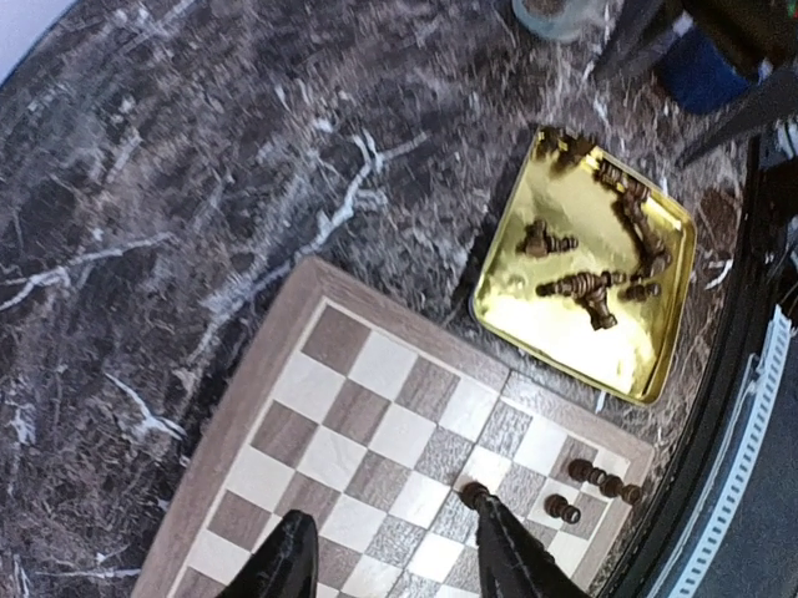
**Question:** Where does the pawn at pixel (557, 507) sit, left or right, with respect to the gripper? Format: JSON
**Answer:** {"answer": "right"}

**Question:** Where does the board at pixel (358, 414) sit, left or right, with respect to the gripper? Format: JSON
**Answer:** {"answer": "left"}

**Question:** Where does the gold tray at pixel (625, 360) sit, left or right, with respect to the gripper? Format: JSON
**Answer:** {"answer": "right"}

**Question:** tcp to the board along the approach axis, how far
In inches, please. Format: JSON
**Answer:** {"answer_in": 5.0}

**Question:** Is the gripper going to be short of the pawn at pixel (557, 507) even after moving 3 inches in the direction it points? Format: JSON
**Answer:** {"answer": true}

